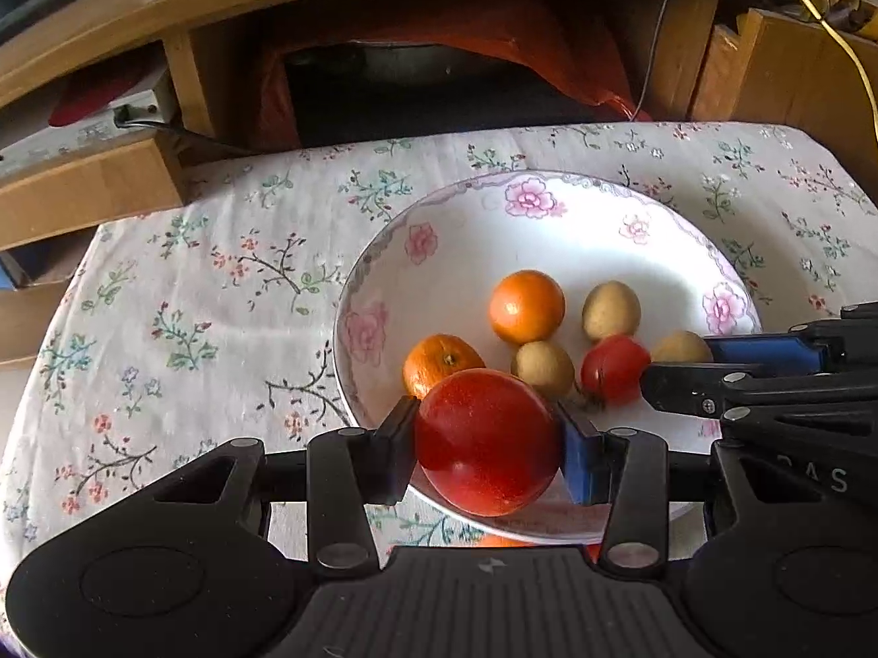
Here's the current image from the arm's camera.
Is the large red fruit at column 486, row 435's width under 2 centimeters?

No.

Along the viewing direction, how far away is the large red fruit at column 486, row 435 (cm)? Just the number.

11.7

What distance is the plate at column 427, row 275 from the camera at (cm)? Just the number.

23.1

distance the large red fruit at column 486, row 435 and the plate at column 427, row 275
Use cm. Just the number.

12.6

